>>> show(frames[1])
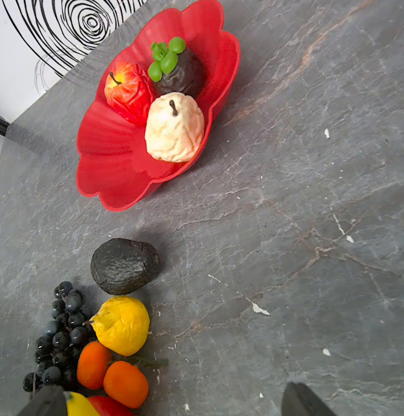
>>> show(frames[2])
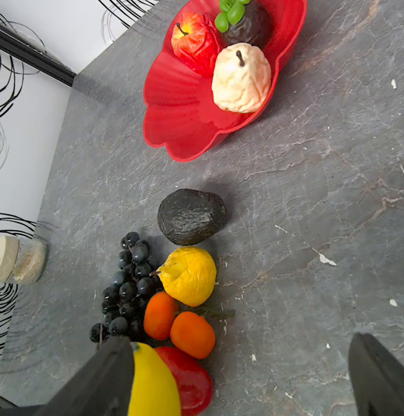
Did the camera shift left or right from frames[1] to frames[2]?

left

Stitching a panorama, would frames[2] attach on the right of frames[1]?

no

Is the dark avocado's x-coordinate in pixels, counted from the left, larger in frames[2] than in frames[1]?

yes

